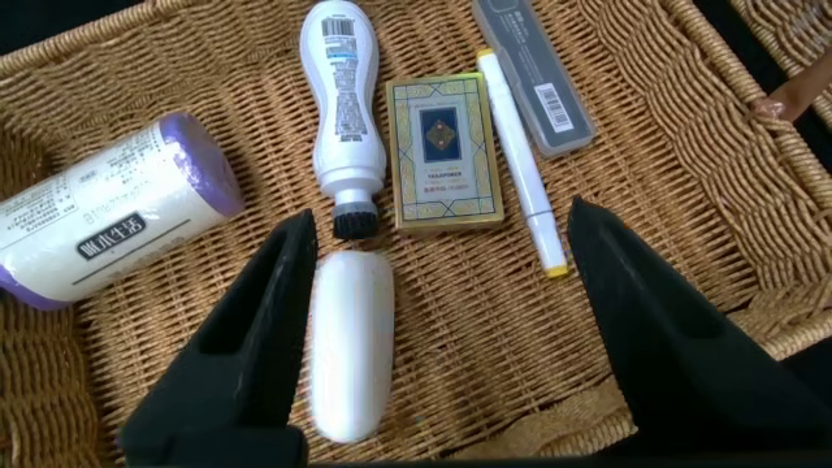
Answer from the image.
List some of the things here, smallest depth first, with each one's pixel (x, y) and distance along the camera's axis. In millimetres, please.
1. white cylindrical bottle: [352, 300]; 206 mm
2. white purple roll package: [69, 235]; 207 mm
3. brown wicker basket: [494, 356]; 237 mm
4. white marker pen: [536, 206]; 241 mm
5. white cylindrical bottle: [338, 42]; 254 mm
6. gray plastic case: [546, 99]; 258 mm

